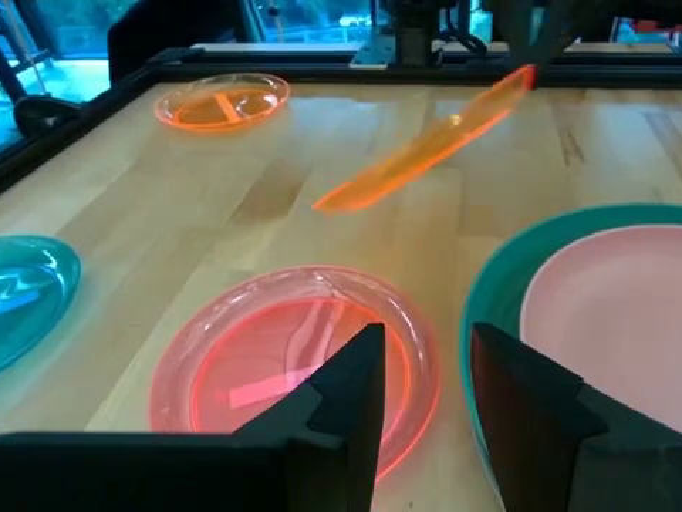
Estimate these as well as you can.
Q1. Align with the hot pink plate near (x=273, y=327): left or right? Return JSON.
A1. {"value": "left"}

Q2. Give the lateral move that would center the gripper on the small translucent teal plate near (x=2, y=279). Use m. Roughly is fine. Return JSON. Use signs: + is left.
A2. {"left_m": 0.29}

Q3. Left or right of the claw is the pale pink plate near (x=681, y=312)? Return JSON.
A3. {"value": "right"}

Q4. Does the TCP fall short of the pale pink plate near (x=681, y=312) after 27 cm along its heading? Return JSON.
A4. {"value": false}

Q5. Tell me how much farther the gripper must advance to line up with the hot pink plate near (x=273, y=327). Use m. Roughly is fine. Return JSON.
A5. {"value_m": 0.16}

